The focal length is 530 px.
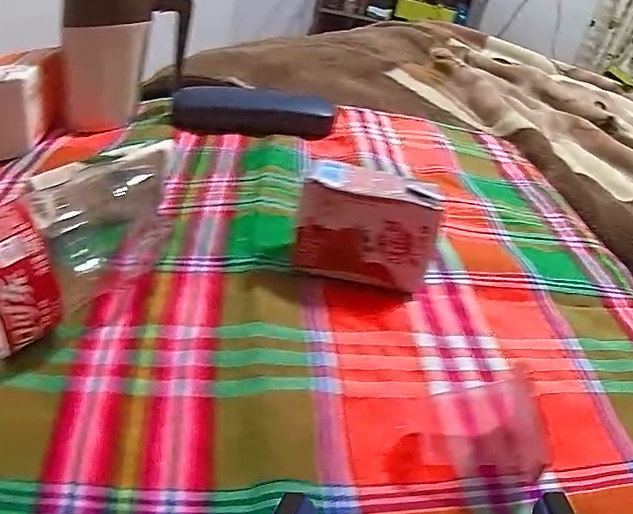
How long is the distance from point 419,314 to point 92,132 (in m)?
0.336

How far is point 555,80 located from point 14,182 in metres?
1.094

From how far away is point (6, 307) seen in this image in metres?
0.181

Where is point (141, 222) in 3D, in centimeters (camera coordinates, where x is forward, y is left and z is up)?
(25.6, 8.8, 2.0)

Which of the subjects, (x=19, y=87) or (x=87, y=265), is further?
(x=19, y=87)

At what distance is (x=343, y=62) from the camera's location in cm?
73.4

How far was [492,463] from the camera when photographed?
186 millimetres

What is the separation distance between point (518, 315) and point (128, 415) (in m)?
0.205

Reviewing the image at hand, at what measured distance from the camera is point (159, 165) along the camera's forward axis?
297 millimetres

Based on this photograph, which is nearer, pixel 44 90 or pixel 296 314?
pixel 296 314

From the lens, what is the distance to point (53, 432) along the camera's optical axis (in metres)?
0.177

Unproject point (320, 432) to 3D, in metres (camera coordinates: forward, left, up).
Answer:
(0.192, 0.000, -0.066)

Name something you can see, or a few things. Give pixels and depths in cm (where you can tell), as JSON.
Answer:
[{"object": "red-and-green plaid cloth", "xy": [262, 453], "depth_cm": 18.1}, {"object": "red-and-white carton", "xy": [370, 230], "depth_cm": 26.3}, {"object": "blurred clear cup", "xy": [494, 436]}]

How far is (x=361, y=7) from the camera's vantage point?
2.265 meters

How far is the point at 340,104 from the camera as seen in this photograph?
0.575 metres

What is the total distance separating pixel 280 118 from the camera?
0.452 m

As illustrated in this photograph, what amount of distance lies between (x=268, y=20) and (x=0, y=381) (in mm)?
2038

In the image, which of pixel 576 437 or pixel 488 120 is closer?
pixel 576 437
